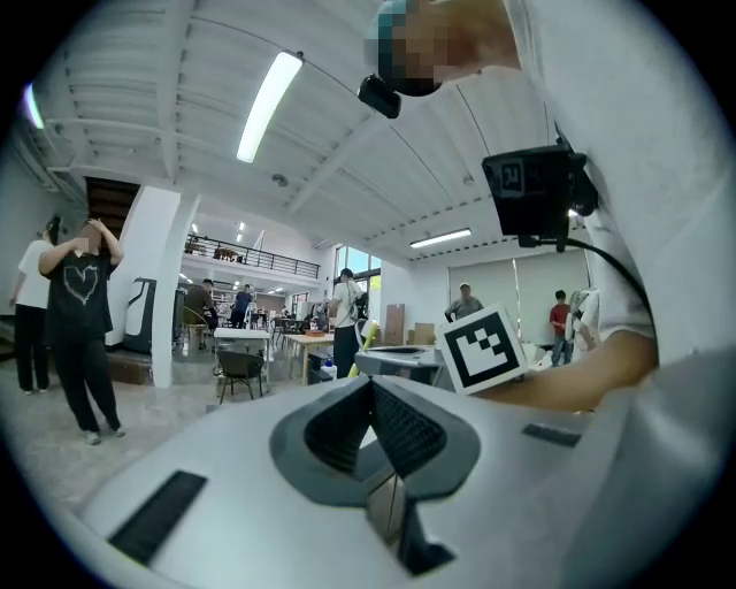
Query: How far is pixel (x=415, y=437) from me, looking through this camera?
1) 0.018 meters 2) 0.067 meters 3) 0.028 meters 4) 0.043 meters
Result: 2
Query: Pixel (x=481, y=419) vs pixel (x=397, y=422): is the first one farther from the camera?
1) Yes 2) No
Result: 2
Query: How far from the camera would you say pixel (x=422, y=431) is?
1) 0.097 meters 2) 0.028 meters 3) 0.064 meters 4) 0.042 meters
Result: 3
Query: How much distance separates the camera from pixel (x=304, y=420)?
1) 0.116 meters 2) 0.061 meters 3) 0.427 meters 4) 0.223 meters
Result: 2
